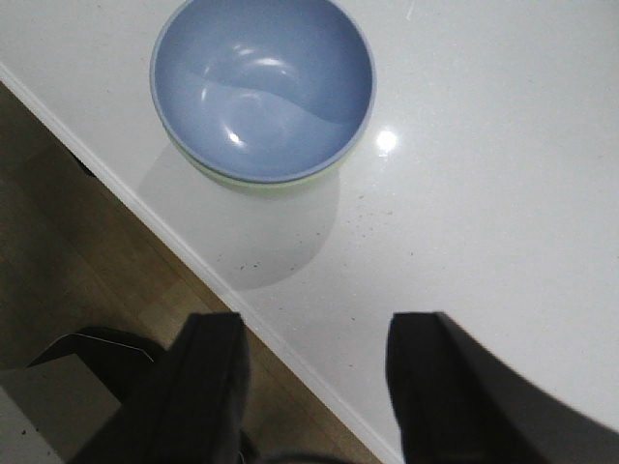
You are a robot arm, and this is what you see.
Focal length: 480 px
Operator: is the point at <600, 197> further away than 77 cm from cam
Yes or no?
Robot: No
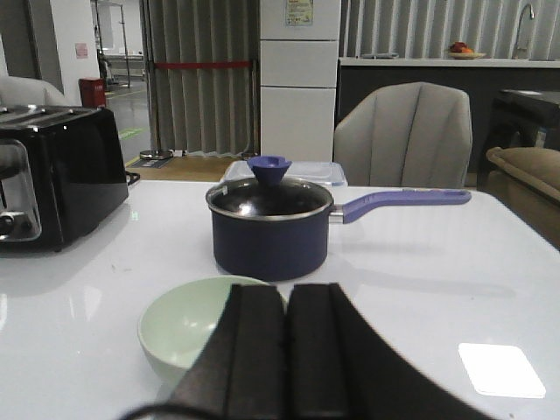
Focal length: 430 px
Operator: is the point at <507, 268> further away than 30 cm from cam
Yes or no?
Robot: Yes
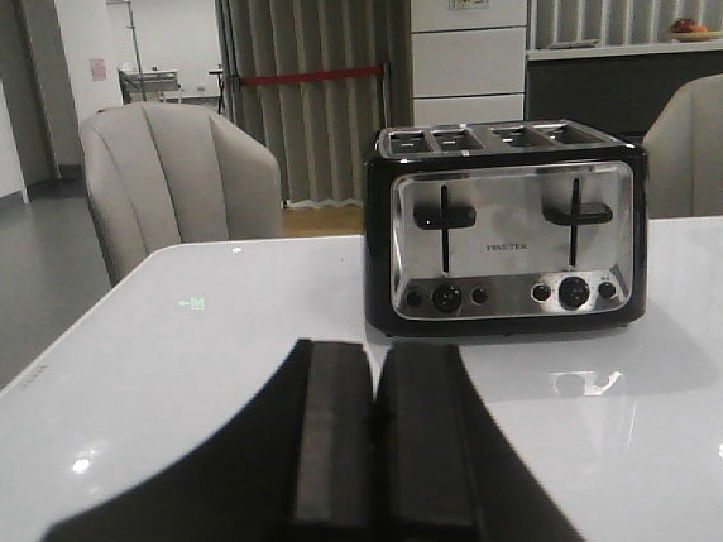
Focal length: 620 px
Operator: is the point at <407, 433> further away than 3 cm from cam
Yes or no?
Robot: Yes
